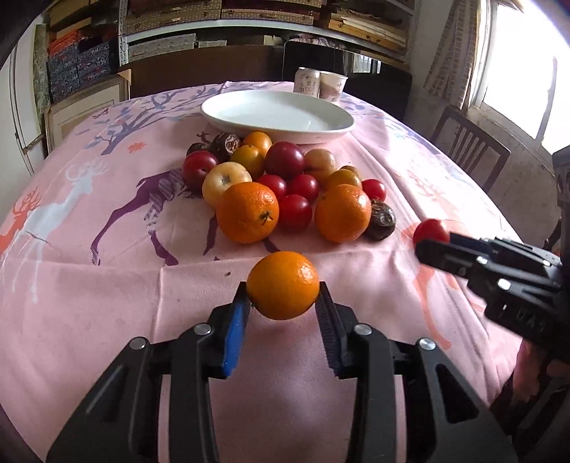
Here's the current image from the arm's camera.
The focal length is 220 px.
Is the spot at pixel (285, 169) farther from the camera than the spot at pixel (284, 207), or is it the other way around?
The spot at pixel (285, 169).
Where along the depth axis is the spot at pixel (266, 264), counting from the camera? A rough figure will do.
11 cm.
Between the spot at pixel (285, 169) and the spot at pixel (284, 207), what's the distance? A rough figure will do.
5 cm.
